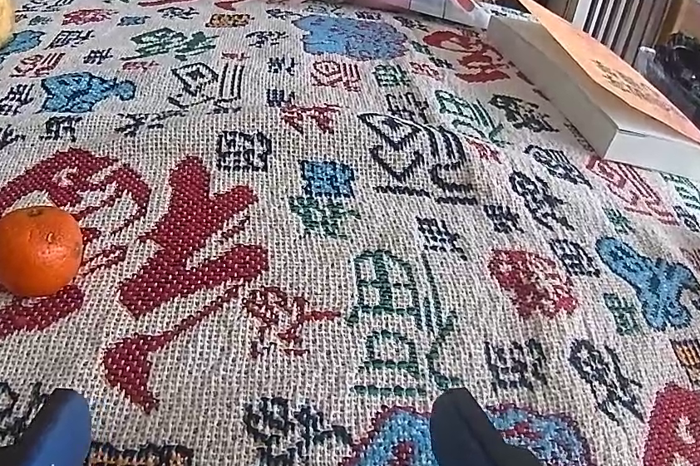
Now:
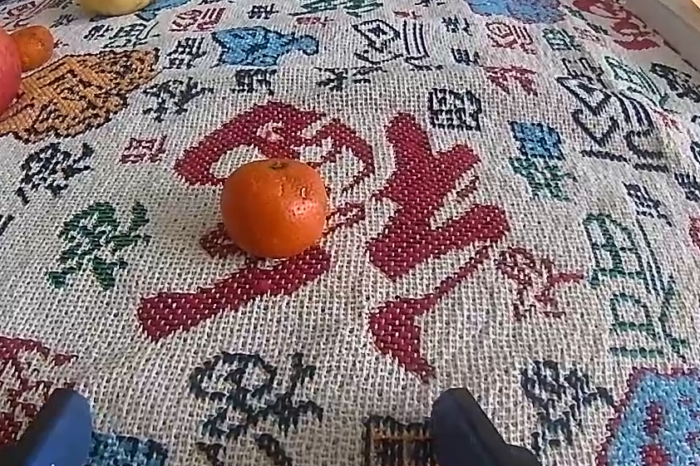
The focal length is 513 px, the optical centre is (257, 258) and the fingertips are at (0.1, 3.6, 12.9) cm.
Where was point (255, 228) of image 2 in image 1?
[8, 270]
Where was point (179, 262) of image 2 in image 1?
out of view
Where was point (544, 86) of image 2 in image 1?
[343, 124]
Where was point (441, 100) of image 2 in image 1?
[230, 142]
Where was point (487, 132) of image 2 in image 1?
[273, 172]
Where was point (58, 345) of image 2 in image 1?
out of view
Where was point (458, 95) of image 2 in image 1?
[249, 136]
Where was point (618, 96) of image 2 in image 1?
[431, 130]
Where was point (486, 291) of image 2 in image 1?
[225, 329]
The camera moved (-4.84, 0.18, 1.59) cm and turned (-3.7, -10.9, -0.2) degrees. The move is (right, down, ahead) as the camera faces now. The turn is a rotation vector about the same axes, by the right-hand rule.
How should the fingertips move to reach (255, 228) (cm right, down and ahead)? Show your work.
Same point in image 1: (8, 270)
Lens distortion: too large to triangulate
Depth ≈ 14.6 cm
Right of the camera = (x − centre x) × depth ÷ focal length = (255 − 257) × 14.6 ÷ 513 = -0.1 cm
Down from the camera = (y − centre y) × depth ÷ focal length = (228 − 258) × 14.6 ÷ 513 = -0.9 cm
From the fingertips = (right, down, depth) − fingertips = (-0.1, -0.9, 14.6) − (0.1, 3.6, 12.9) = (-0.2, -4.5, 1.7) cm
Between the fingers? no
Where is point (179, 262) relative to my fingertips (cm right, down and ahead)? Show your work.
Same point in image 1: out of view, so can't triangulate
Depth ≈ 16.0 cm
Right of the camera = (x − centre x) × depth ÷ focal length = (179 − 257) × 16.0 ÷ 513 = -2.4 cm
Down from the camera = (y − centre y) × depth ÷ focal length = (262 − 258) × 16.0 ÷ 513 = 0.1 cm
From the fingertips = (right, down, depth) − fingertips = (-2.4, 0.1, 16.0) − (0.1, 3.6, 12.9) = (-2.5, -3.5, 3.1) cm
Between the fingers? no
